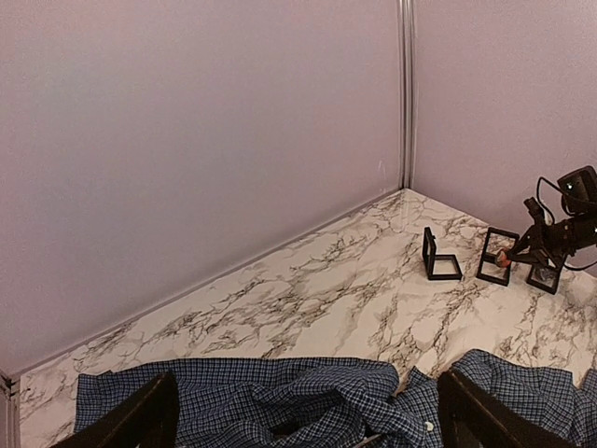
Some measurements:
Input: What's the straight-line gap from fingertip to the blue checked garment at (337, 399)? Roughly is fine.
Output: The straight-line distance between the gripper tips and the blue checked garment at (337, 399) is 0.22m.
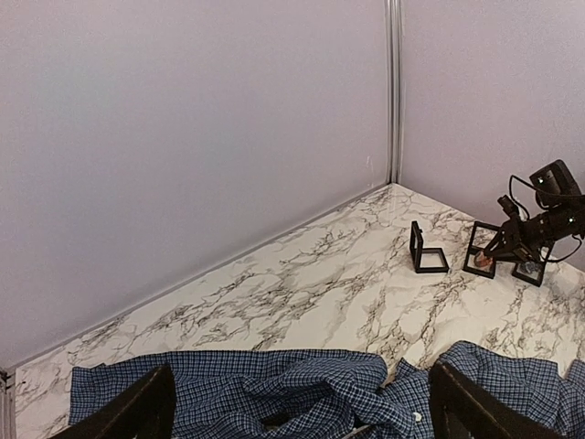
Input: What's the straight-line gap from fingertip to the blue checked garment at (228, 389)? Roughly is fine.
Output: The straight-line distance between the gripper tips and the blue checked garment at (228, 389) is 0.34m.
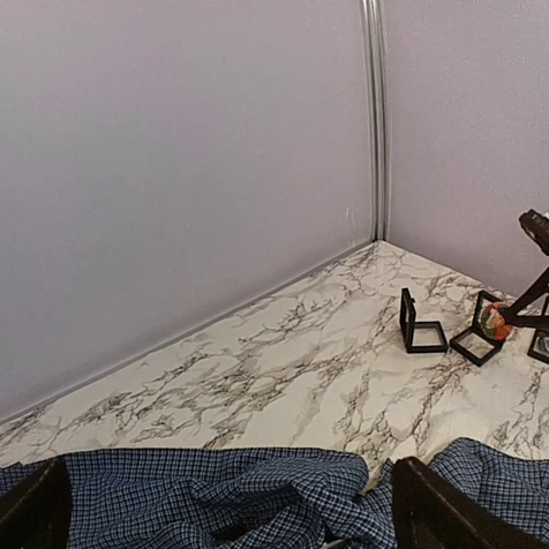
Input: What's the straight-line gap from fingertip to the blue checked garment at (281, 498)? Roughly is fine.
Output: The straight-line distance between the gripper tips and the blue checked garment at (281, 498) is 0.25m.
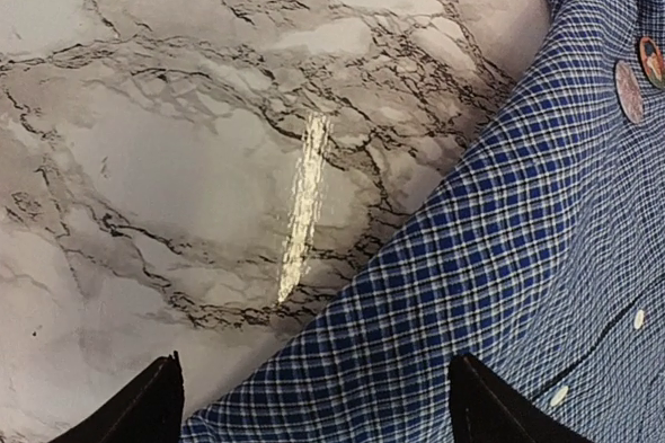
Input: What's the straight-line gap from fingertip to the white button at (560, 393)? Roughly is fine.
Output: The straight-line distance between the gripper tips and the white button at (560, 393) is 0.15m.
